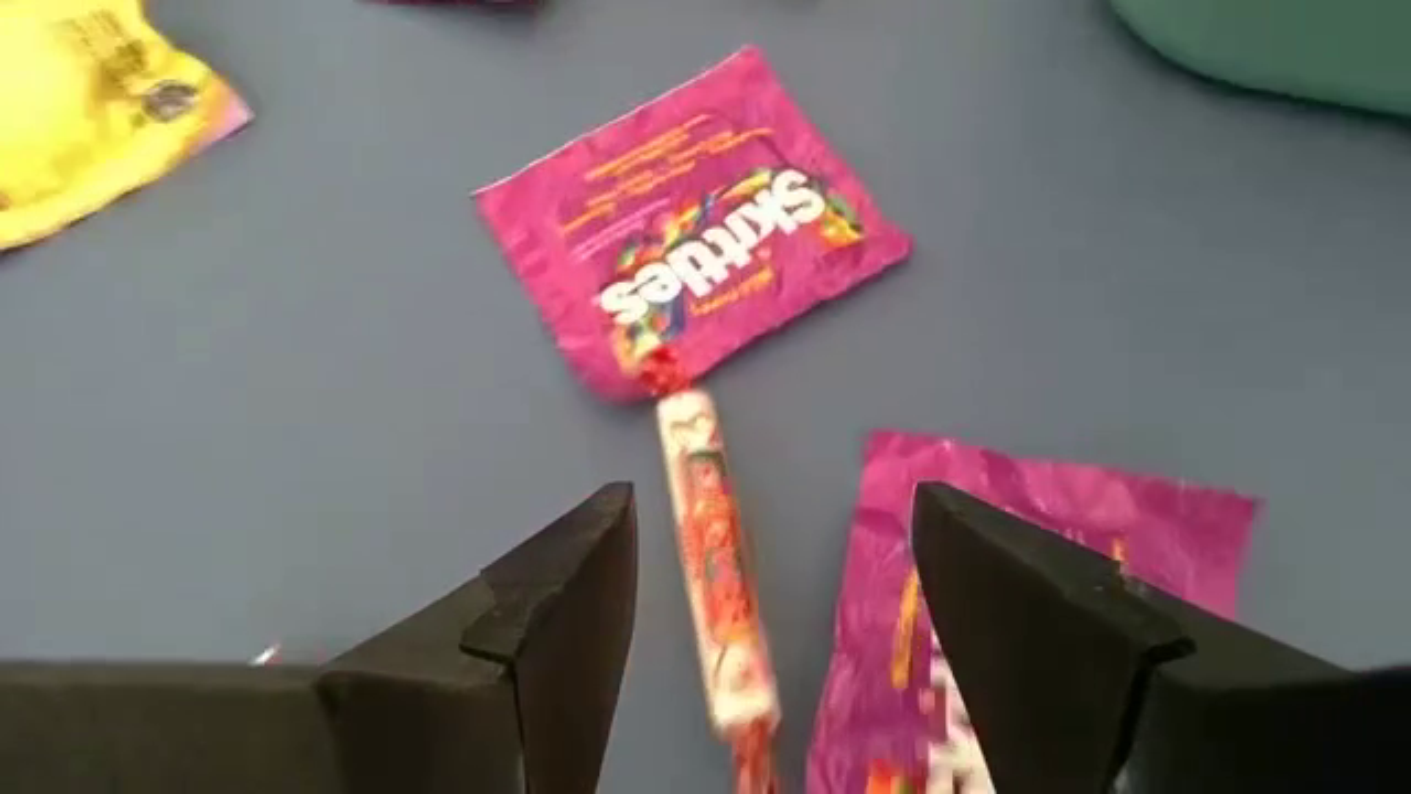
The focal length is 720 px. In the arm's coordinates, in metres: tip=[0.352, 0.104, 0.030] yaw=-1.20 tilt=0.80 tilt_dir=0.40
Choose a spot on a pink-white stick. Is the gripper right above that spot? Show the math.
Pink-white stick: pixel (715, 585)
Spot straight below the gripper: (770, 578)
Offset right in the image: about -0.011 m
Offset up in the image: about -0.002 m
Image right, in the arm's axes = (cos(yaw), sin(yaw)) = (cos(-1.20), sin(-1.20)) = (0.362, -0.932)
Image up, in the arm's axes = (-sin(yaw), cos(yaw)) = (0.932, 0.362)
Move = offset right * image right + offset up * image up = -0.011 * (0.362, -0.932) + (-0.002) * (0.932, 0.362) = (-0.006, 0.010) m
Target = tip + move = (0.352, 0.104) + (-0.006, 0.010) = (0.346, 0.114) m
Distance to move = sqrt((-0.006)^2 + 0.010^2) = 0.012 m
Lined up (within 0.02 m)? 0.012 < 0.02, so yes
